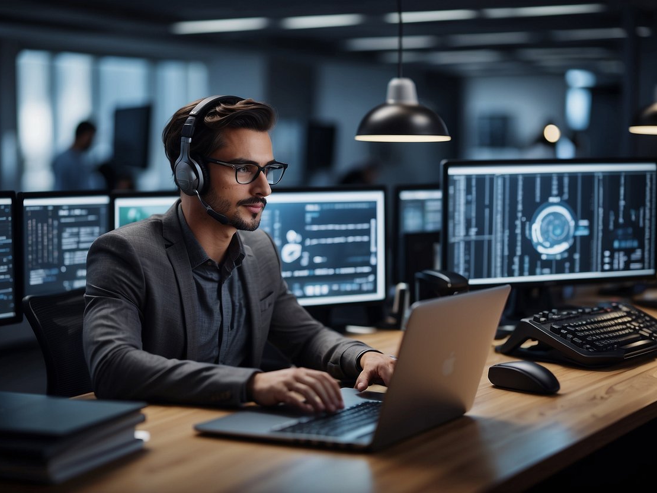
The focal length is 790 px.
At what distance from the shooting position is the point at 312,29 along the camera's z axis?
28.8ft

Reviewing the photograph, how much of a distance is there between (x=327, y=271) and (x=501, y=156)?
11.8 metres

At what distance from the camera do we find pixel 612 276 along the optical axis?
2619 millimetres

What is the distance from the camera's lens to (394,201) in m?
2.79

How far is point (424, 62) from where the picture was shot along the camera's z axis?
12.0 meters

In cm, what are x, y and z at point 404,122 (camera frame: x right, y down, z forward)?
(22, -37, 234)

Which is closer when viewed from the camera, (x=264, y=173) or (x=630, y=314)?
(x=264, y=173)

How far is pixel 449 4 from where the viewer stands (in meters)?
6.89

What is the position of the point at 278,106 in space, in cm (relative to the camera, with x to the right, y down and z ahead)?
(-64, -180, 1022)

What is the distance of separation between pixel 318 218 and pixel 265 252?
0.44 m

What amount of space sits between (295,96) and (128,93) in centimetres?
217

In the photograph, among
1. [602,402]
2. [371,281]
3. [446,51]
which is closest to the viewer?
[602,402]

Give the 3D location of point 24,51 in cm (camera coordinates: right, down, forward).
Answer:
(-340, -218, 886)

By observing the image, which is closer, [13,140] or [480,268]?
[480,268]

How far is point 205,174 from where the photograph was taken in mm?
1749

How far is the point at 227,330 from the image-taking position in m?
1.83

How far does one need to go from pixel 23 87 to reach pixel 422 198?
723 centimetres

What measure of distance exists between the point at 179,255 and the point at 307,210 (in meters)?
0.73

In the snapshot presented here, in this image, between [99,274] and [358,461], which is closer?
[358,461]

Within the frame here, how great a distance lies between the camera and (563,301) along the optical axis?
10.1ft

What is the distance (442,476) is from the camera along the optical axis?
117cm

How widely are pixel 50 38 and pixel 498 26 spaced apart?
4898 mm

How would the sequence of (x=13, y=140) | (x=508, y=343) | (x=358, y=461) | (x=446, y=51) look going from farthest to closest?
(x=446, y=51) > (x=13, y=140) > (x=508, y=343) > (x=358, y=461)
